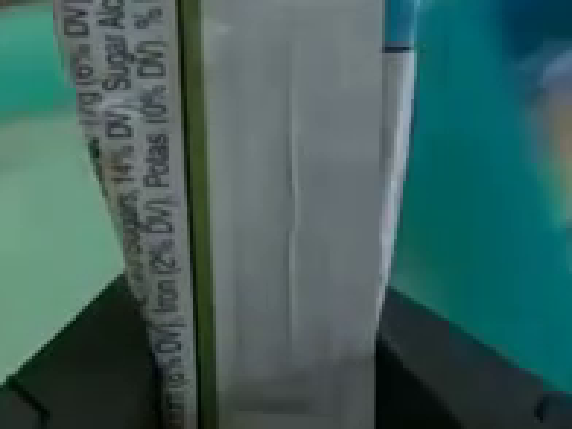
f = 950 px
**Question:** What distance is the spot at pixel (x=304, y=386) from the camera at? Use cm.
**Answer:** It's roughly 8 centimeters from the lens.

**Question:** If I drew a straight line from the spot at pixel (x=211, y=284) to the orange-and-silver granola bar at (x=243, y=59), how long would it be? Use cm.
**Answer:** ~2 centimeters

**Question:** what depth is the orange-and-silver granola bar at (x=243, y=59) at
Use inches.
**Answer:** 3 inches.

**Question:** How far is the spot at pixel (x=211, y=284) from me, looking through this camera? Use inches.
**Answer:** I'd say 3 inches.

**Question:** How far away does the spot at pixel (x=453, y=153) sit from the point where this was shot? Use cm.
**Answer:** 31 centimeters.

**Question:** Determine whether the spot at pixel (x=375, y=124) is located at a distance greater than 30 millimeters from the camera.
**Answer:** yes

